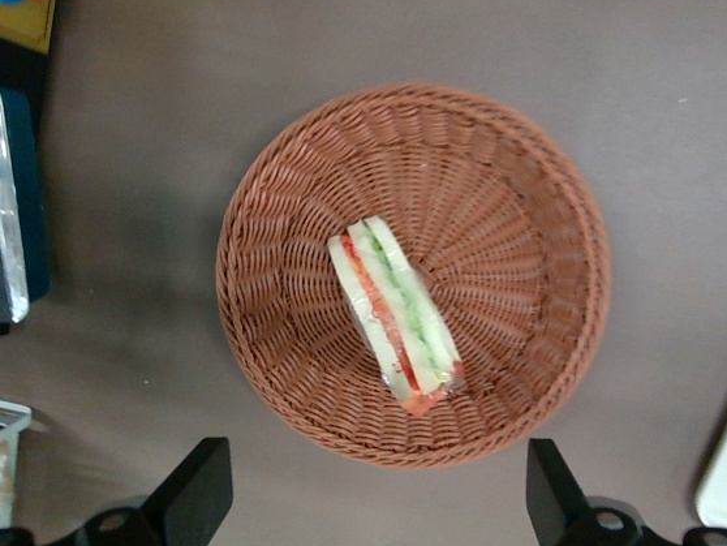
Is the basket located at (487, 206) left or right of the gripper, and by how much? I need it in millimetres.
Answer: 67 mm to the right
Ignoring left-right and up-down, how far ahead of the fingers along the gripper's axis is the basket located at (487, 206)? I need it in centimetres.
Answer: about 25.1 cm
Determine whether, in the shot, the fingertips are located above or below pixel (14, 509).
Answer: above
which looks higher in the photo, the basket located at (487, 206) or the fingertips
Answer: the basket located at (487, 206)
